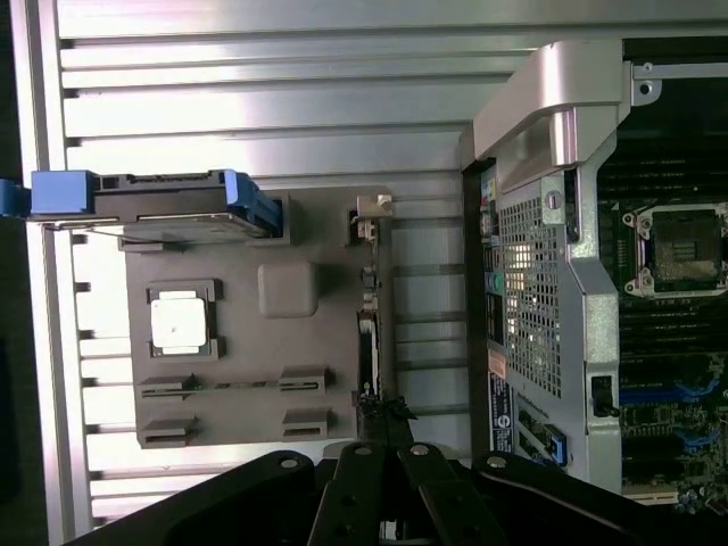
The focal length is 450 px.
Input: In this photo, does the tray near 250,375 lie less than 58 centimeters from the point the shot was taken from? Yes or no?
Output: Yes.
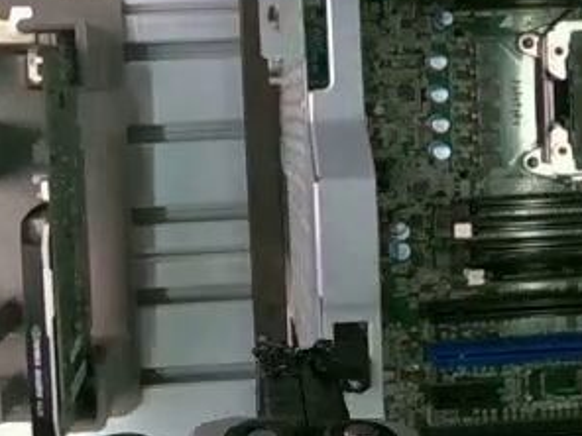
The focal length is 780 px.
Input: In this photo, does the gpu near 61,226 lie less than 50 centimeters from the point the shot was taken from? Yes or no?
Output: Yes.
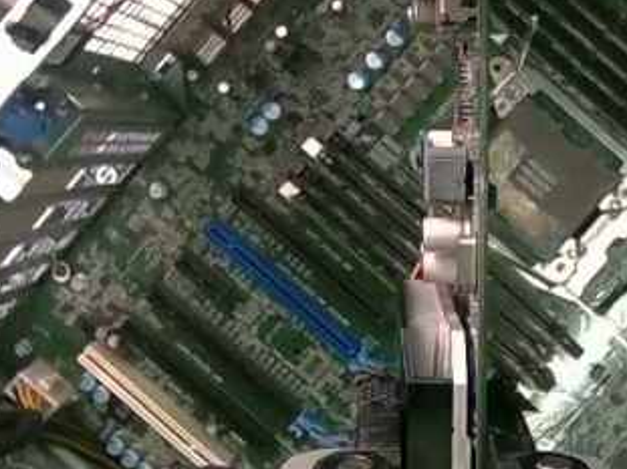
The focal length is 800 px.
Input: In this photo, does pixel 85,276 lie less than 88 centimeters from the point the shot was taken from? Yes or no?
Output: Yes.
